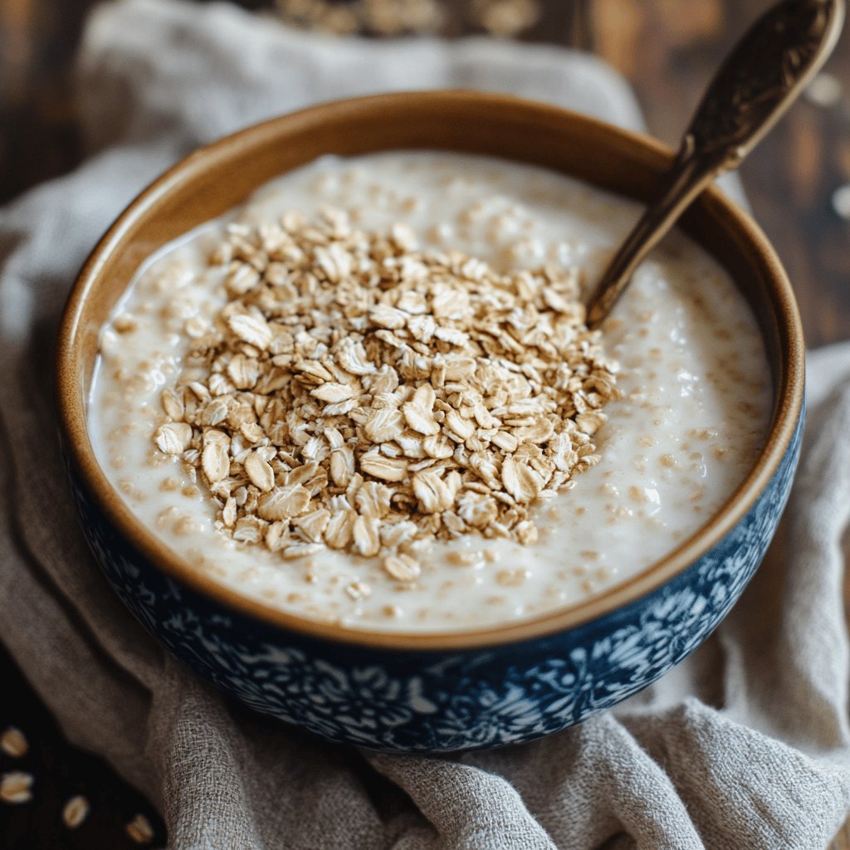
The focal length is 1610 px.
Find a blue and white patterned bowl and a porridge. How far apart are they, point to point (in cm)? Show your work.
Blue and white patterned bowl: pixel (439, 663), depth ~ 31.4 cm
Porridge: pixel (426, 392), depth ~ 35.7 cm
Offset in the image plane ~ 5.4 cm
Depth offset = 35.7 - 31.4 = 4.3 cm
Total distance = sqrt(offset in the image plane**2 + depth offset**2) = sqrt(5.4**2 + 4.3**2) = 6.9 cm
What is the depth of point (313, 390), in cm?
35.7
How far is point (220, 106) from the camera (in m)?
0.475
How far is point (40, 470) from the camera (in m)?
0.400
